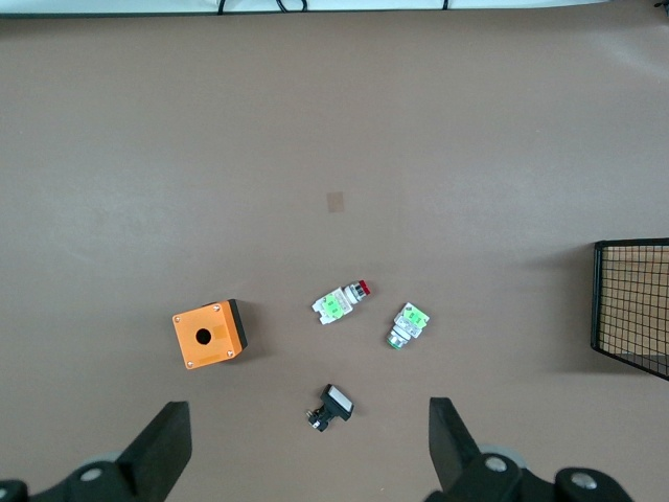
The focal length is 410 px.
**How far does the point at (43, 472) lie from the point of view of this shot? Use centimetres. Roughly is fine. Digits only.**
63

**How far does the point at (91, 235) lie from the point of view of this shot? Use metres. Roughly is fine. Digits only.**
0.62

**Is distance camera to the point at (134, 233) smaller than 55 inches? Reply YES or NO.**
YES.

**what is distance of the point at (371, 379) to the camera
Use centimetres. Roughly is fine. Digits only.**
60

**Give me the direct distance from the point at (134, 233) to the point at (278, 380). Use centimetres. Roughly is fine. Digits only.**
31

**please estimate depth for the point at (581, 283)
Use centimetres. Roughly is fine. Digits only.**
58

